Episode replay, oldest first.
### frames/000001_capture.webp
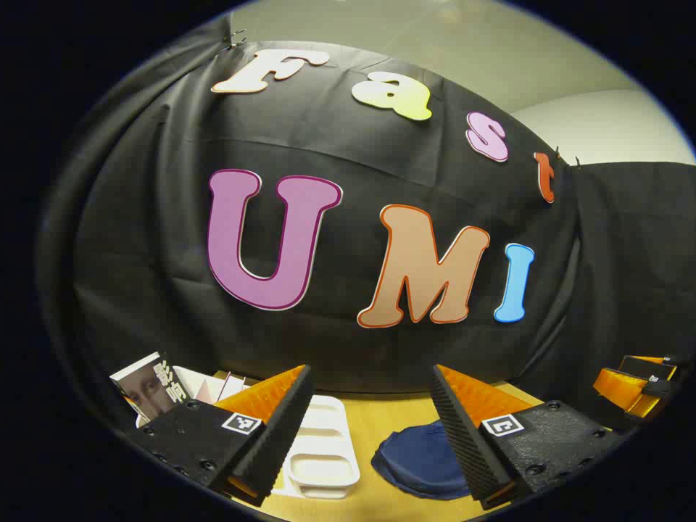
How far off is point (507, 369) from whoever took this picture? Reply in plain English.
I'd say 60.9 centimeters.
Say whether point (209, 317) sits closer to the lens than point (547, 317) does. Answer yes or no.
yes
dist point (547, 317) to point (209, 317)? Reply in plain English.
roughly 110.4 centimeters
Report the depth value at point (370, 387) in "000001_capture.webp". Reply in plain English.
It's 57.9 centimeters away.
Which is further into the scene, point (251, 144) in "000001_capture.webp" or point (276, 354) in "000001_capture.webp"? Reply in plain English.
The more distant is point (276, 354) in "000001_capture.webp".
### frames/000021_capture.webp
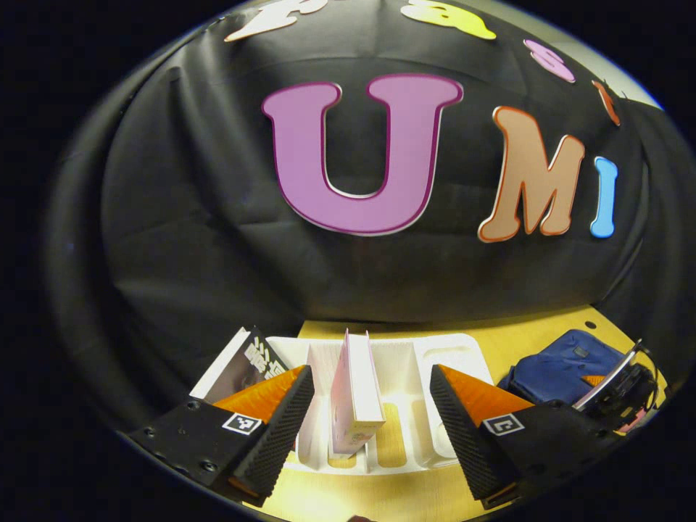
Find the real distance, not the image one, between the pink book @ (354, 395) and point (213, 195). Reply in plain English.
Looks like 43.9 centimeters.
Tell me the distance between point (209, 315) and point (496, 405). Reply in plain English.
55.9 centimeters
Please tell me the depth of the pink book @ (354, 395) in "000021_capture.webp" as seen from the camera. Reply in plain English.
I'd say 18.6 centimeters.
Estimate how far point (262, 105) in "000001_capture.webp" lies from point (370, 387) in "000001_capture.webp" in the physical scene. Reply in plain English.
90.0 centimeters
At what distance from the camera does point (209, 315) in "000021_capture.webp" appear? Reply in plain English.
About 46.3 centimeters.
